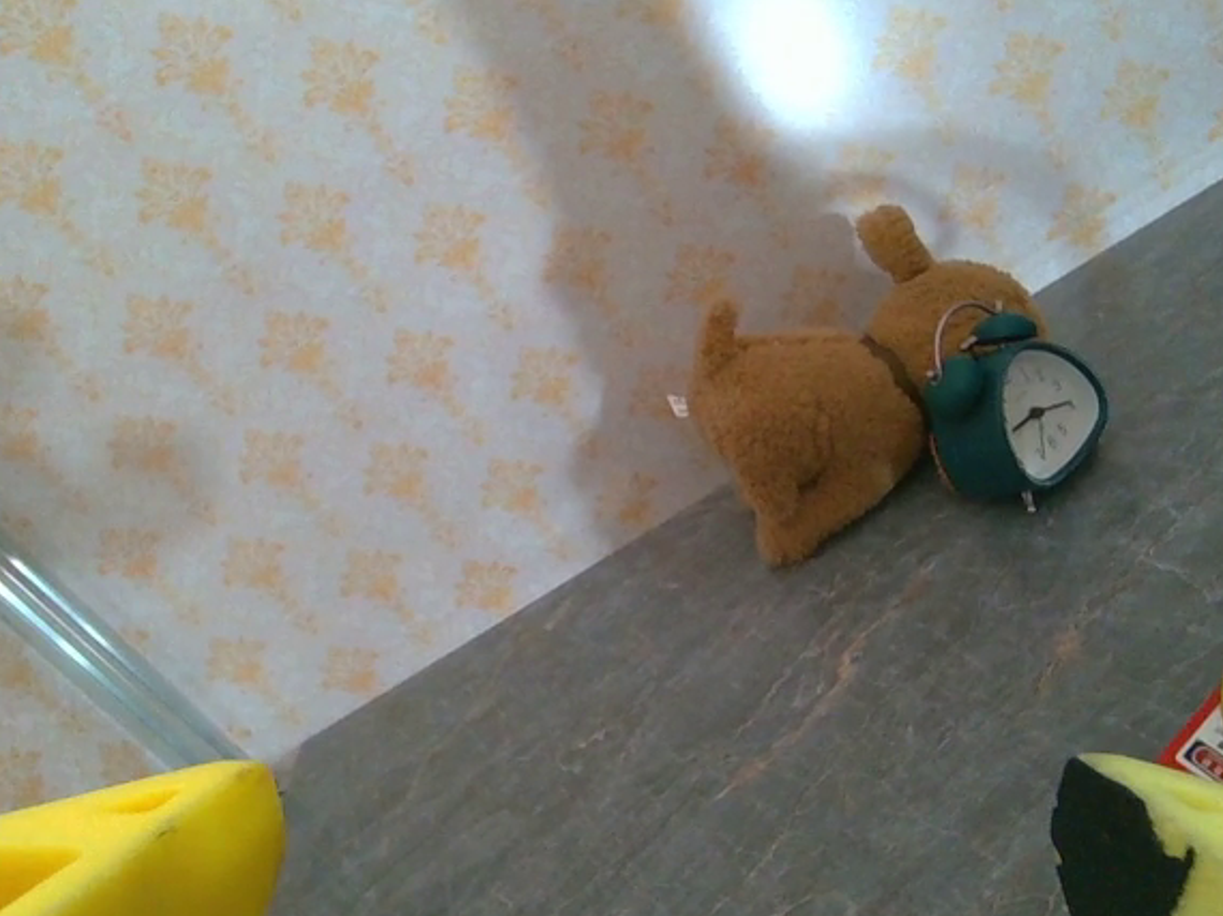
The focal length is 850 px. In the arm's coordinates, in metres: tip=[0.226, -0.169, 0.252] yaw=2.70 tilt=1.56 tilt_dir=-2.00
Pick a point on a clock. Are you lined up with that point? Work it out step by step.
Clock: pixel (1013, 404)
Going straight down, the gripper lands: below the image
Offset right in the image ≈ 0.124 m
Offset up in the image ≈ 0.369 m
Image right, in the arm's axes = (cos(yaw), sin(yaw)) = (cos(2.70), sin(2.70)) = (-0.904, 0.427)
Image up, in the arm's axes = (-sin(yaw), cos(yaw)) = (-0.427, -0.904)
Move = offset right · image right + offset up · image up = 0.124 · (-0.904, 0.427) + 0.369 · (-0.427, -0.904) = (-0.270, -0.281) m
Goal = tip + move = (0.226, -0.169) + (-0.270, -0.281) = (-0.044, -0.450) m
Distance to move = √((-0.270)² + (-0.281)²) = 0.390 m
Lined up (within 0.02 m)? 0.390 ≥ 0.02, so no
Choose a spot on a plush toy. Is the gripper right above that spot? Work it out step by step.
Plush toy: pixel (814, 415)
Going straight down, the gripper lands: below the image
Offset right in the image ≈ 0.026 m
Offset up in the image ≈ 0.416 m
Image right, in the arm's axes = (cos(yaw), sin(yaw)) = (cos(2.70), sin(2.70)) = (-0.904, 0.427)
Image up, in the arm's axes = (-sin(yaw), cos(yaw)) = (-0.427, -0.904)
Move = offset right · image right + offset up · image up = 0.026 · (-0.904, 0.427) + 0.416 · (-0.427, -0.904) = (-0.201, -0.365) m
Goal = tip + move = (0.226, -0.169) + (-0.201, -0.365) = (0.025, -0.534) m
Distance to move = √((-0.201)² + (-0.365)²) = 0.417 m
Lined up (within 0.02 m)? 0.417 ≥ 0.02, so no
